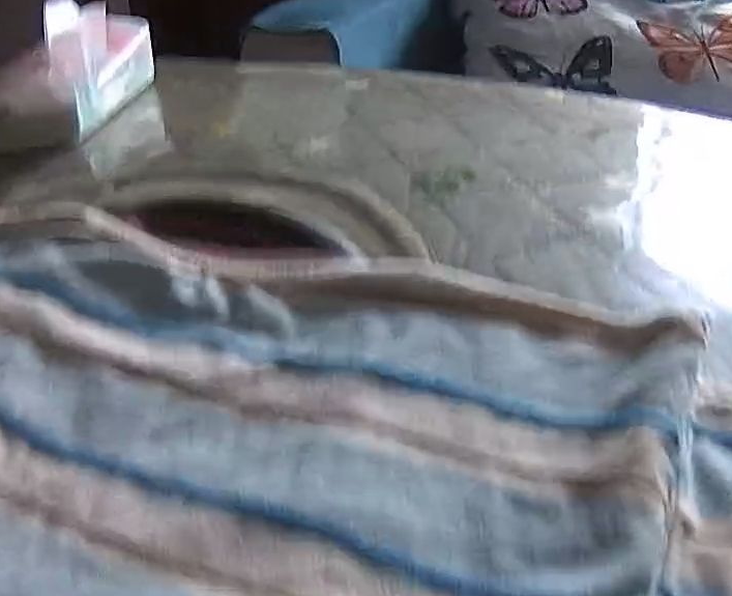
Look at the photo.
Prompt: What's the range from the camera to the striped garment at x=214, y=448?
Response: 9.1 inches

Prompt: Is the butterfly cushion at x=626, y=12 nearer to the camera than the point at x=170, y=451, or the other way round?
Response: the point at x=170, y=451

Prompt: which one is more distant the point at x=210, y=284 or the point at x=305, y=36
Response: the point at x=305, y=36

Prompt: Give the depth of the point at x=488, y=461 relative to the camera.
Response: 8.2 inches

Prompt: Quick one: the point at x=564, y=60 nearer the lens than the point at x=239, y=153? Answer yes or no.
Response: no

Prompt: How long would a straight line from the butterfly cushion at x=626, y=12 to the point at x=210, y=284 be?
Response: 50.7 inches

